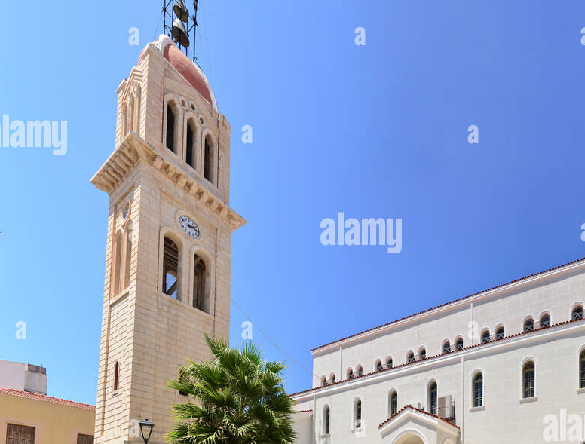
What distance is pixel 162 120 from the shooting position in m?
31.2

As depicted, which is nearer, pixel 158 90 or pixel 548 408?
pixel 548 408

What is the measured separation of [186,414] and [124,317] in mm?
8118

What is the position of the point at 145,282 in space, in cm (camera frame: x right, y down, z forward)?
(-613, 256, 2793)

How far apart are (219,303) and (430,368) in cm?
1108

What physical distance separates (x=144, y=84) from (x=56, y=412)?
57.4ft

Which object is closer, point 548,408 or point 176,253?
point 548,408

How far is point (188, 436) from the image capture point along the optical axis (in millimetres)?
20577

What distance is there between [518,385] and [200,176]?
59.4 ft

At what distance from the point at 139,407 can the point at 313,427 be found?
48.6 ft

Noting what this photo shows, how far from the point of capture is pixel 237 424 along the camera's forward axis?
20692mm

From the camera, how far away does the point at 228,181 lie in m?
35.0

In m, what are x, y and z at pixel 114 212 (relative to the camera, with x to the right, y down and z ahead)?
(-8.16, -0.37, 31.29)

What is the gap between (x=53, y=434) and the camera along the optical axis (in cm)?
3423

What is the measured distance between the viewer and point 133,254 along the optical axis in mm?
28373

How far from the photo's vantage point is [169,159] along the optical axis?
30.5 m

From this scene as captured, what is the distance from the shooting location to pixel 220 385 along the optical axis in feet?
70.5

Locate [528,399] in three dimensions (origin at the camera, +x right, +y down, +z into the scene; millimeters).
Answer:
(10169, 7677, 26766)

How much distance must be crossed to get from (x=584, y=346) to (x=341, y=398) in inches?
606

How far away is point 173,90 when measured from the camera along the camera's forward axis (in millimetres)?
32354
